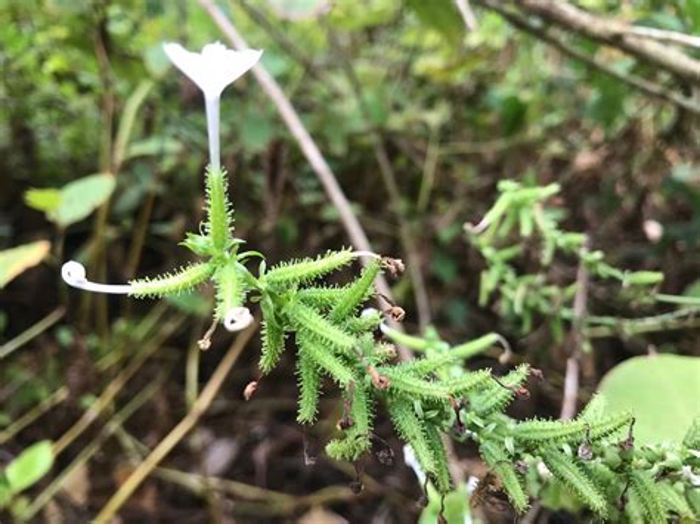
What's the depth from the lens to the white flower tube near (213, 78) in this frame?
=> The white flower tube near (213, 78) sits about 6.9 inches away.
